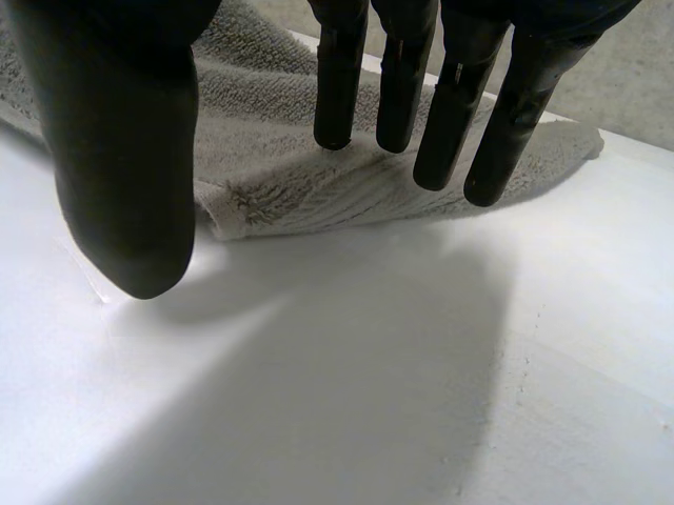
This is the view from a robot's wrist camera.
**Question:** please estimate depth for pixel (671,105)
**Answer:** 51.1 cm.

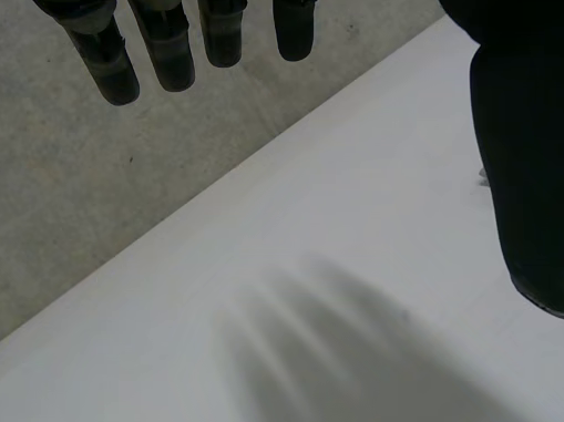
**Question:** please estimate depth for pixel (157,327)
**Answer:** 37.8 cm.

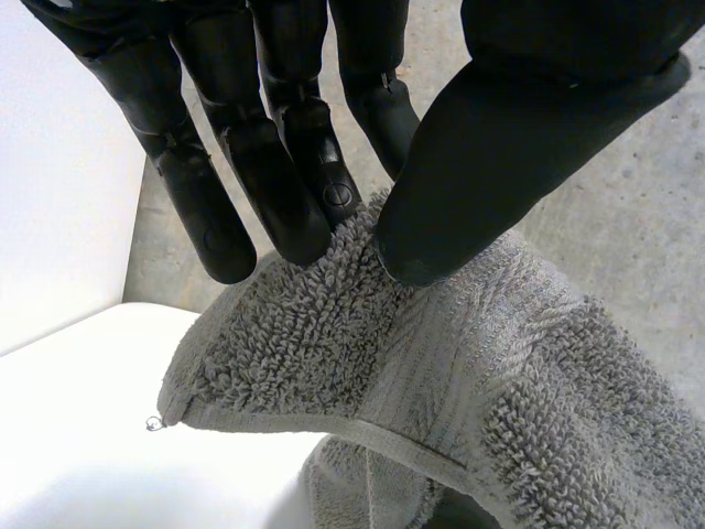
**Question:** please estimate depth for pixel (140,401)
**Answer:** 38.5 cm.

